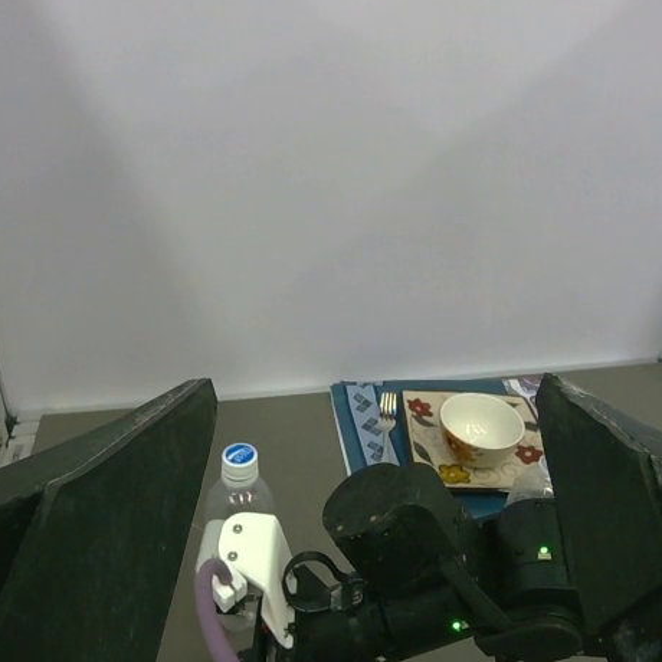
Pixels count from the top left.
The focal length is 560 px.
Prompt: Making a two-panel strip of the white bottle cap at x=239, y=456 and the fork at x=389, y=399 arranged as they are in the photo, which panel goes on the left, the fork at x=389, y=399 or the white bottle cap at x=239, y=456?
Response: The white bottle cap

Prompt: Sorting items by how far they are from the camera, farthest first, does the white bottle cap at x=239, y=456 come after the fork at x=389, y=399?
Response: Yes

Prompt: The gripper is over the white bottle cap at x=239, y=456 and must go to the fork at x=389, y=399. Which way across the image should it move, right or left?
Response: Right

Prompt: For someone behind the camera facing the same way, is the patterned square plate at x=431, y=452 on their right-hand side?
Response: Yes

